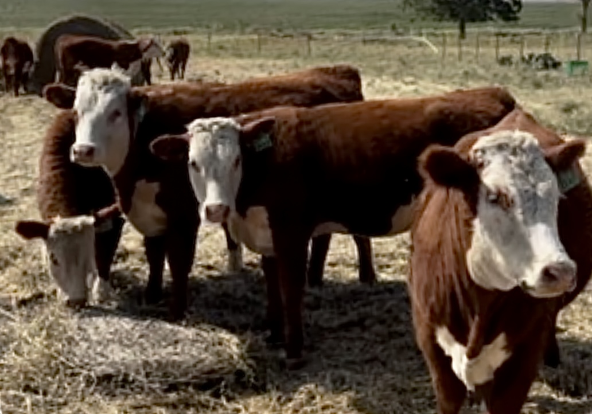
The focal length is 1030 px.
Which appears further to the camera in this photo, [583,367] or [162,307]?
[162,307]

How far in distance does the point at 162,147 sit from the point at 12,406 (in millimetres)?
1659

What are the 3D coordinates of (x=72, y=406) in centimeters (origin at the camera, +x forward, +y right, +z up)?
(535, -116, -104)

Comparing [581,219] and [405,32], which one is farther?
[405,32]

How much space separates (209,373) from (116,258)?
279 centimetres

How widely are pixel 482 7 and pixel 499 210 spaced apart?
218ft

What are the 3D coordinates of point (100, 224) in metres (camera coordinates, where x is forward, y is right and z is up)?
(6.73, -1.28, -0.11)

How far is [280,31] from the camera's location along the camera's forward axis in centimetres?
6525

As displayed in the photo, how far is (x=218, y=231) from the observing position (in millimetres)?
9062

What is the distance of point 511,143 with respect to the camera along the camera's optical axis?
361 cm

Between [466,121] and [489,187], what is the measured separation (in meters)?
2.78

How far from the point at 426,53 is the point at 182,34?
19307mm

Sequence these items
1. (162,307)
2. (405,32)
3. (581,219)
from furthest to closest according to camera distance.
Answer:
(405,32) → (162,307) → (581,219)

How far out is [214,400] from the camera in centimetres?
547

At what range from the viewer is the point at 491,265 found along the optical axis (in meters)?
3.63

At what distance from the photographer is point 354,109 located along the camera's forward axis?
642 centimetres

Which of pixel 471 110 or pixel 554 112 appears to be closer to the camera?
pixel 471 110

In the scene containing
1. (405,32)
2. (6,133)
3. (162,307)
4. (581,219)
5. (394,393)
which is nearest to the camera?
(581,219)

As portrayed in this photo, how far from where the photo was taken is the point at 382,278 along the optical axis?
7.70 metres

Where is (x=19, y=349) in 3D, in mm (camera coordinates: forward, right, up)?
(5910, -1594, -821)

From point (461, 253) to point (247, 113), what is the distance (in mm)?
3403

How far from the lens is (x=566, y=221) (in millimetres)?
4422

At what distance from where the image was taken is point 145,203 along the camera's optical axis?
22.1 ft
